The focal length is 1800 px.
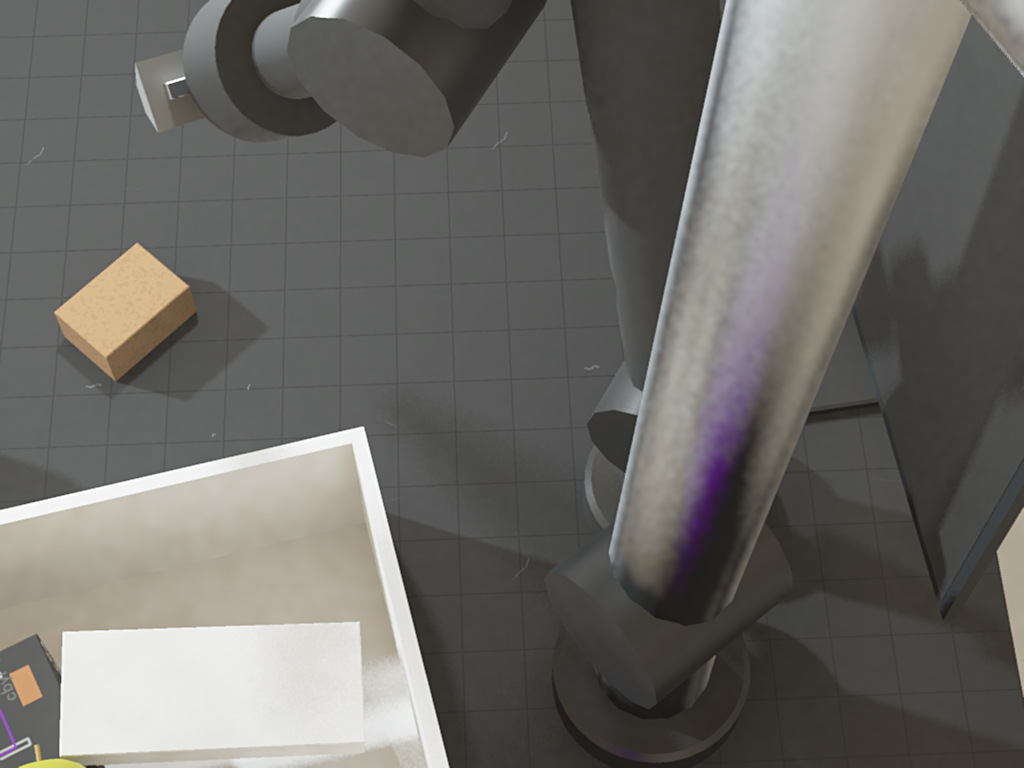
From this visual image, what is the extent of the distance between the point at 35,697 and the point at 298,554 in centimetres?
19.8

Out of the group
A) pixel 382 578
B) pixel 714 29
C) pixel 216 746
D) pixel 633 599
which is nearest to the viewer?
pixel 714 29

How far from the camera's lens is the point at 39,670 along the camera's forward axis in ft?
3.48

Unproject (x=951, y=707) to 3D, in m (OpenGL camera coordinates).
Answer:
(0.275, -0.202, -1.128)

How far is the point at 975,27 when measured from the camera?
87.4cm

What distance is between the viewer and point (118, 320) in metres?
1.22

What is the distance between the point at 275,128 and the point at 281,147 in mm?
408

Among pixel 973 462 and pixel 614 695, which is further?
pixel 614 695

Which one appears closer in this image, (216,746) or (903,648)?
(216,746)

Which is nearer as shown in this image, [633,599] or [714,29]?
[714,29]

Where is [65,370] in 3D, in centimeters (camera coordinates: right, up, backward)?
(-30.7, 0.9, -124.1)

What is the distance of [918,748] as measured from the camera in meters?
1.12

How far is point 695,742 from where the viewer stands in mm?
1081

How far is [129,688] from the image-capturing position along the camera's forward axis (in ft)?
3.40

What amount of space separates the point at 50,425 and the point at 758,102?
2.582ft

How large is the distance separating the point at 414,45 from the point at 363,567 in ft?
1.63

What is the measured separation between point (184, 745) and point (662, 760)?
282 mm

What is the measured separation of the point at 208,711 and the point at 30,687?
0.358 feet

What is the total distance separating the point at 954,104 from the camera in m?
0.92

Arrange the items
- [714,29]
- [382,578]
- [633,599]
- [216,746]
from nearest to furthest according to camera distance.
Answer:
[714,29] → [633,599] → [216,746] → [382,578]

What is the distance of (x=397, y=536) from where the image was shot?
3.879 ft

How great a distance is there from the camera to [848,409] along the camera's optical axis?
4.017ft

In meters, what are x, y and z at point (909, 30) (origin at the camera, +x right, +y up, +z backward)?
(0.110, 0.097, -0.498)
